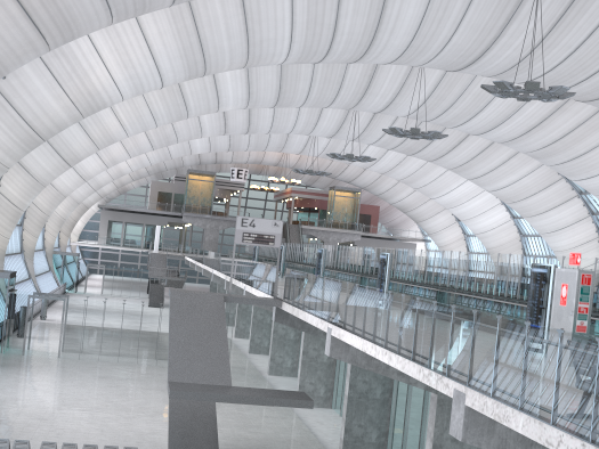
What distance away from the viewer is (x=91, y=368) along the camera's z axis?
4873 centimetres

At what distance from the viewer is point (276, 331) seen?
53.7 metres

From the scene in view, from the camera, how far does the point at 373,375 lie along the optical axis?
112 feet

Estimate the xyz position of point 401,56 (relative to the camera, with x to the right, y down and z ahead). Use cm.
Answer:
(507, -839, 5056)

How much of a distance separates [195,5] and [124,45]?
3.62 meters

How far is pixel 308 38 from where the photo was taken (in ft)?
155

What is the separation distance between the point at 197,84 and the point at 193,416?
36.0 meters

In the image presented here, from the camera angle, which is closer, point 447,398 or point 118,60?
point 447,398

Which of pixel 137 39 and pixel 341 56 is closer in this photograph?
pixel 137 39

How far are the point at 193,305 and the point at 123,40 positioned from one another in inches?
678

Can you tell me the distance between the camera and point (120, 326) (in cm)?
5200

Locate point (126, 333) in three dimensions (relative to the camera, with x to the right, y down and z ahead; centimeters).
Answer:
(-888, 559, 5205)

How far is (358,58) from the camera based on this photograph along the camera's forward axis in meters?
51.0

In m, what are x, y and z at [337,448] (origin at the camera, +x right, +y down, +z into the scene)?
(1.31, 7.82, 35.08)

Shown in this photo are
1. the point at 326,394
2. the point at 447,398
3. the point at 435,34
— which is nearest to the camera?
the point at 447,398

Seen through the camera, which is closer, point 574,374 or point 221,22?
point 574,374

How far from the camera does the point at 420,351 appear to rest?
16238mm

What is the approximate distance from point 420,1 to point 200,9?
9731 millimetres

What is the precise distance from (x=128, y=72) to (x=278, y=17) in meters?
7.23

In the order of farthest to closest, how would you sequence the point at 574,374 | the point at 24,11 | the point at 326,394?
the point at 326,394 > the point at 24,11 > the point at 574,374

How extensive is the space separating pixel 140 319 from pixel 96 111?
10919 millimetres

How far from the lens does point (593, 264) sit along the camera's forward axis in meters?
24.4

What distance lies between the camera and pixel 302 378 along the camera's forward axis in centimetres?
4383
